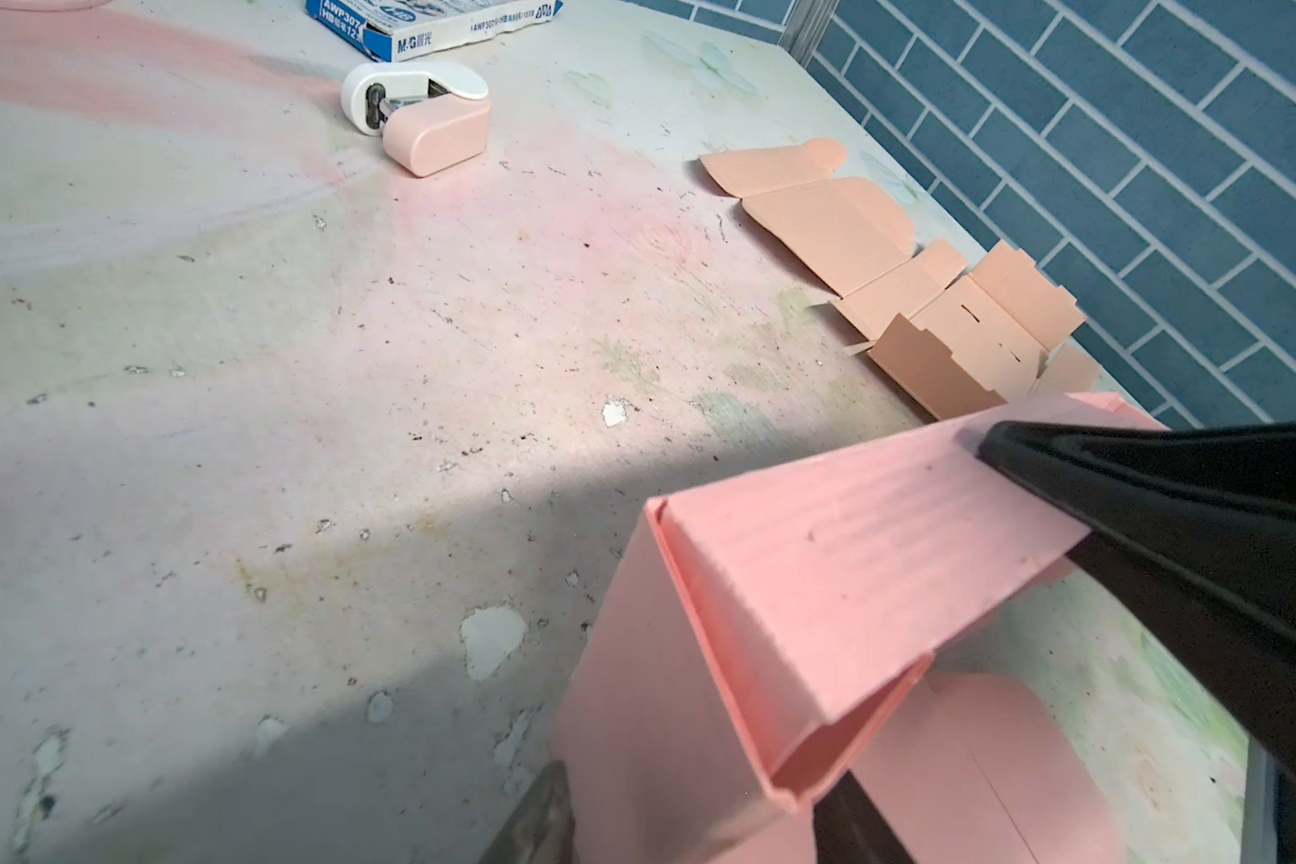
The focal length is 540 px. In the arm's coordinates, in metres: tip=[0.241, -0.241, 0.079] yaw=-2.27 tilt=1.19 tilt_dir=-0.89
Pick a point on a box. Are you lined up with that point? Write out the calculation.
Box: pixel (405, 12)
Spot straight below the gripper: (682, 783)
Offset right in the picture: about -0.150 m
Offset up in the picture: about 0.364 m
Picture right, in the arm's axes = (cos(yaw), sin(yaw)) = (cos(-2.27), sin(-2.27)) = (-0.644, -0.765)
Picture up, in the arm's axes = (-sin(yaw), cos(yaw)) = (0.765, -0.644)
Move = offset right * picture right + offset up * picture up = -0.150 * (-0.644, -0.765) + 0.364 * (0.765, -0.644) = (0.375, -0.120) m
Target = tip + move = (0.241, -0.241) + (0.375, -0.120) = (0.616, -0.361) m
Length of the move = sqrt(0.375^2 + (-0.120)^2) = 0.394 m
Lined up (within 0.02 m)? 0.394 >= 0.02, so no
